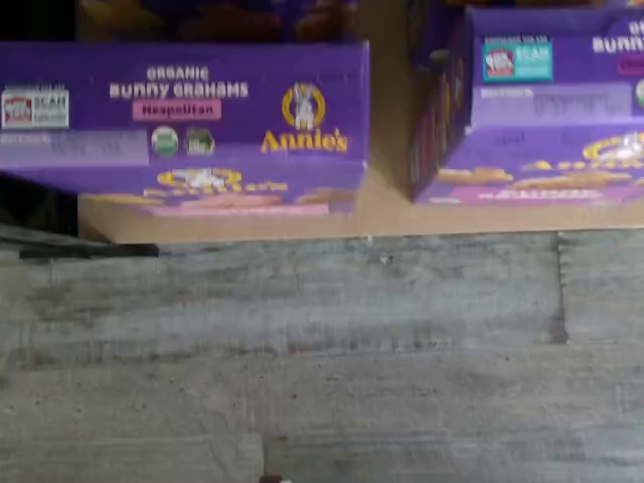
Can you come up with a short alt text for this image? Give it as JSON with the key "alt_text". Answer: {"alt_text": "Purple snack boxes on a tan surface above gray wood-look planks"}
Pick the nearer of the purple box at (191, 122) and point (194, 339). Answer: purple box at (191, 122)
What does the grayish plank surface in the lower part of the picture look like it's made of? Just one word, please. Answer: Wood
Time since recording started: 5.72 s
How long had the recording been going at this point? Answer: 5.72 seconds
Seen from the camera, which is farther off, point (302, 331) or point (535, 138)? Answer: point (302, 331)
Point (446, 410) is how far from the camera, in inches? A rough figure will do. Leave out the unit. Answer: 19
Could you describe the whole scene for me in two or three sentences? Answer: Purple boxes of Annie's Organic Bunny Grahams sit along the top of the view on a tan, cardboard-like surface. Below them is a weathered-looking gray surface with a plank pattern, mostly empty. The picture is a bit blurry, and some of the boxes are cut off at the edges.
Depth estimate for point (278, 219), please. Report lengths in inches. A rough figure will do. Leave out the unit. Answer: 16
